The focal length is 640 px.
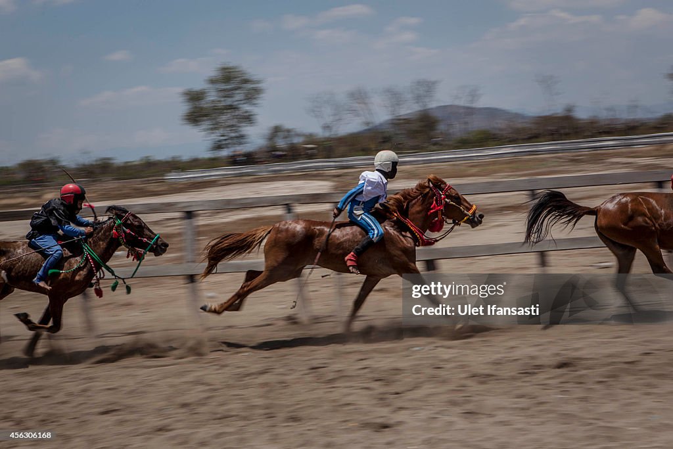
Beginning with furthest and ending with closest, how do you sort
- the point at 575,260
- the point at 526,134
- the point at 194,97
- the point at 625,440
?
the point at 194,97, the point at 526,134, the point at 575,260, the point at 625,440

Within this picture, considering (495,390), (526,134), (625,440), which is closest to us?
(625,440)

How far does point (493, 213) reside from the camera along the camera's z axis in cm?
1365

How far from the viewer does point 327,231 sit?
7.36m

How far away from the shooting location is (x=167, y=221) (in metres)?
16.1

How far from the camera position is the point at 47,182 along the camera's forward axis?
28.6 metres

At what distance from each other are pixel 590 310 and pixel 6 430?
5.74 meters

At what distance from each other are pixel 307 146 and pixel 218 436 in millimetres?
27092

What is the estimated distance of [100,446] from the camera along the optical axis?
4555 mm

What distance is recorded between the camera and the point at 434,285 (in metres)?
7.18

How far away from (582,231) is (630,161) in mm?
10740

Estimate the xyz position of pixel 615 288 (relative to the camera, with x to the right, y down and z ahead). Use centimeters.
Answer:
(309, 71, 704)

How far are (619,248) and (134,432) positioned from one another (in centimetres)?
552

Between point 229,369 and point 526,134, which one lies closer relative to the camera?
point 229,369

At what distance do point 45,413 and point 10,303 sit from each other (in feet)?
17.2

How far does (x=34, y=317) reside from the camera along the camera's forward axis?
9000 millimetres

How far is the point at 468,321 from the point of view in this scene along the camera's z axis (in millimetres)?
7094

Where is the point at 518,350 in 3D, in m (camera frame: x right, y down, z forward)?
(1.73, 1.20, 6.06)

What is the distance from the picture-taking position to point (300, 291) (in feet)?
25.9

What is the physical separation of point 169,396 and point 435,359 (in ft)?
8.11

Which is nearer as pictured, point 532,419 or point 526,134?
point 532,419

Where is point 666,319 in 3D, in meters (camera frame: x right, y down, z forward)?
(3.49, 1.00, 6.72)

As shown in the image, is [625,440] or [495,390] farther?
[495,390]
